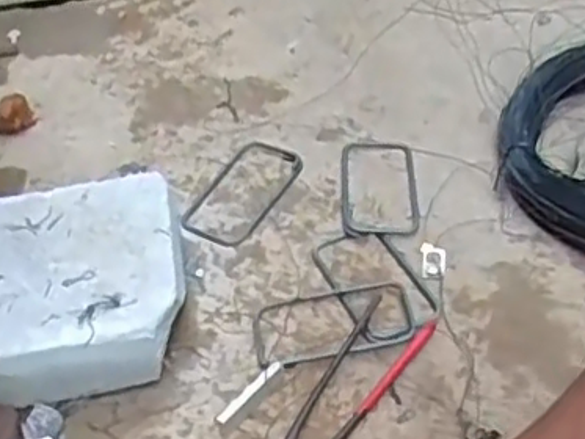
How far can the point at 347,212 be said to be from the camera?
90.4cm

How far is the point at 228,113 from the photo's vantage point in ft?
3.38

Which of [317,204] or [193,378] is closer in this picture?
[193,378]

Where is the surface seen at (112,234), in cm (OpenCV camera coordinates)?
(-15.9, 1.4, 79.7)

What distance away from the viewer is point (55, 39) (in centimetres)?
116.4

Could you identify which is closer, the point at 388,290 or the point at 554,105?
the point at 388,290

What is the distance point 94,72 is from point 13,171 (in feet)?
0.60

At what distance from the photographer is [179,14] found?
121.1cm

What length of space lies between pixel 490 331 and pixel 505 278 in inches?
2.74

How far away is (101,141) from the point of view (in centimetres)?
101.7

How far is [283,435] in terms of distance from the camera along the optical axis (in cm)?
72.7

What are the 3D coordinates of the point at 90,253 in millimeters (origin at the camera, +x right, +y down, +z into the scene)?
(-176, 31, 786)

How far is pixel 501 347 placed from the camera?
0.76m

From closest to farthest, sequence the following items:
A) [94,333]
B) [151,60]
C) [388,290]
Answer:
1. [94,333]
2. [388,290]
3. [151,60]

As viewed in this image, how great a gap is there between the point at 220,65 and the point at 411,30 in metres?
0.24

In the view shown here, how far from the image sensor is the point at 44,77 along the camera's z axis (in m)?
1.12

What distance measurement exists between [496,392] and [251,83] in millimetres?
499

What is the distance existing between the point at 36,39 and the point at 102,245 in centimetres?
48.9

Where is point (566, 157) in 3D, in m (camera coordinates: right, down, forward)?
(0.275, -0.062, 0.873)

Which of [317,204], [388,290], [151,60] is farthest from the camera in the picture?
[151,60]

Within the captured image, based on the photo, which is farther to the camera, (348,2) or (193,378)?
(348,2)

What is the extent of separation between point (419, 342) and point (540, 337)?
109 millimetres

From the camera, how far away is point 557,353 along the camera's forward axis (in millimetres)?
762
